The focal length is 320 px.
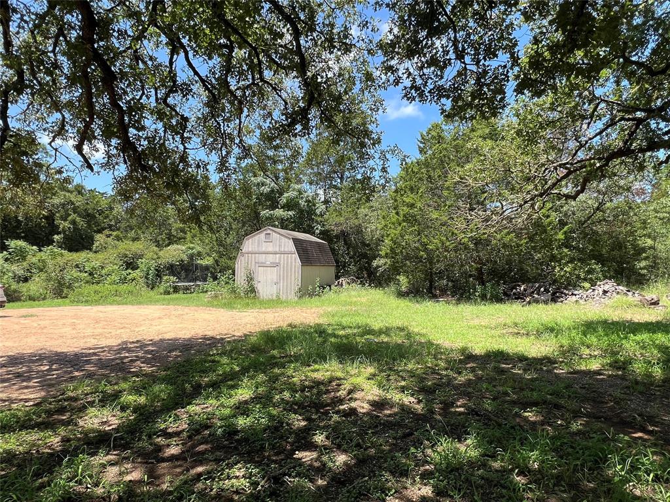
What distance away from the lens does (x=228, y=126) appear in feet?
21.6

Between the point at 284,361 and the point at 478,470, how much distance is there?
3595 mm

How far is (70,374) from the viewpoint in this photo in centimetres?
511

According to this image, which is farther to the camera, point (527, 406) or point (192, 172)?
point (192, 172)

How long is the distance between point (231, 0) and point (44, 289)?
2194 cm

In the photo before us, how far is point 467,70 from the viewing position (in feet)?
15.1

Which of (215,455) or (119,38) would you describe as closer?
(215,455)

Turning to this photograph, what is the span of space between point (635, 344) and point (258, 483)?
6827 mm

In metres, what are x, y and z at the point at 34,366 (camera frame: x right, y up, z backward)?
(-5.32, -2.04, -5.64)

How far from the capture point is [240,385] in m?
4.29

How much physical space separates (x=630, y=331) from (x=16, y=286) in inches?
1084

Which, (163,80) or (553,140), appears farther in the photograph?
(553,140)

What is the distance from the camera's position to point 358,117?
5.91 meters

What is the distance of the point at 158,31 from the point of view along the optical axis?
528 centimetres

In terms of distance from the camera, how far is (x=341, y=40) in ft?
17.1

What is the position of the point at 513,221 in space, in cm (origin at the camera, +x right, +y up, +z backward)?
(456, 76, -814)

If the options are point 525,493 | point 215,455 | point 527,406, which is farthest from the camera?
point 527,406

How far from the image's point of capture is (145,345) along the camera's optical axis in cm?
725

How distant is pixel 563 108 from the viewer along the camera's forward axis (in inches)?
261

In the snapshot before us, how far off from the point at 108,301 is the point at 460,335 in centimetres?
1823

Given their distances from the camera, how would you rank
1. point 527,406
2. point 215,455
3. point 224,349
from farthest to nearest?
point 224,349, point 527,406, point 215,455

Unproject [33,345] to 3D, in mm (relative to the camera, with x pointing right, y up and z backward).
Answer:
(-6968, -2182, -7352)

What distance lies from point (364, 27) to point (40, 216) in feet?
23.9
